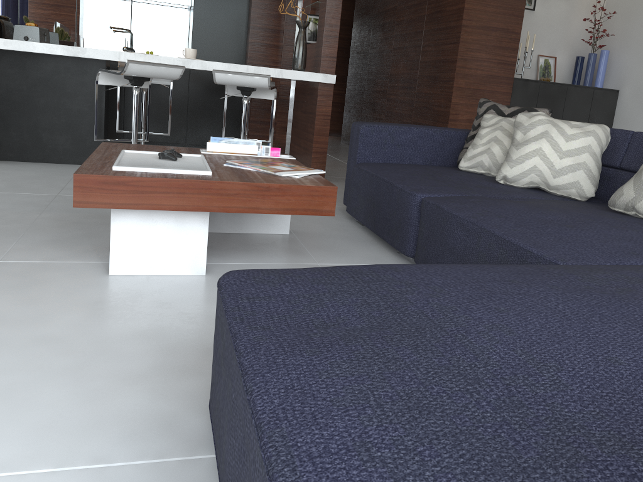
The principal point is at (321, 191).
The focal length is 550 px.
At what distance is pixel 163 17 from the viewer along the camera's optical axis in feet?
18.1

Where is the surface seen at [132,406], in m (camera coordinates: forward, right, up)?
(1.09, -0.37, -0.42)

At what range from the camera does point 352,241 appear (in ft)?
8.11

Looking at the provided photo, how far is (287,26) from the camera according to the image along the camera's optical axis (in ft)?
16.6

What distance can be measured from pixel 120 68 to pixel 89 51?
19.1 inches

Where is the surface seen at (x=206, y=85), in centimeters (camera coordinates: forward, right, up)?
(512, -106, 98)

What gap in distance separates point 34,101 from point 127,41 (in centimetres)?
213

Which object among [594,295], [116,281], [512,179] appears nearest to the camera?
[594,295]

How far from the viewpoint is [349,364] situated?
71 cm

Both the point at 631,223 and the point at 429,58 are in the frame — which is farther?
the point at 429,58

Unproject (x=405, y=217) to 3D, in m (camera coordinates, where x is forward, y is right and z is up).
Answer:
(2.20, 0.33, -0.10)

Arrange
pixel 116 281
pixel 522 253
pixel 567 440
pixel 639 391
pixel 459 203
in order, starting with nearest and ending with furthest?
pixel 567 440 < pixel 639 391 < pixel 522 253 < pixel 116 281 < pixel 459 203

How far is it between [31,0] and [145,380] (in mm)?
5130

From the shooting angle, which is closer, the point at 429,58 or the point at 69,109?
the point at 69,109

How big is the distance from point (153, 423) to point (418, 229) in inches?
52.6

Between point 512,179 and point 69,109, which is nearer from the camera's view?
point 512,179

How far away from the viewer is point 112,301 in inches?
62.0

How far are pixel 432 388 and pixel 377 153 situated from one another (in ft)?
7.65

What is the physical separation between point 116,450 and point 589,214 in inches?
62.0

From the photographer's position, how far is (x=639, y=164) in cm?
223

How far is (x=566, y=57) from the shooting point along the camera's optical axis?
17.3 feet

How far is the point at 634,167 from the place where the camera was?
2.25 meters

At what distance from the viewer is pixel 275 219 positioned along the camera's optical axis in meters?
2.45
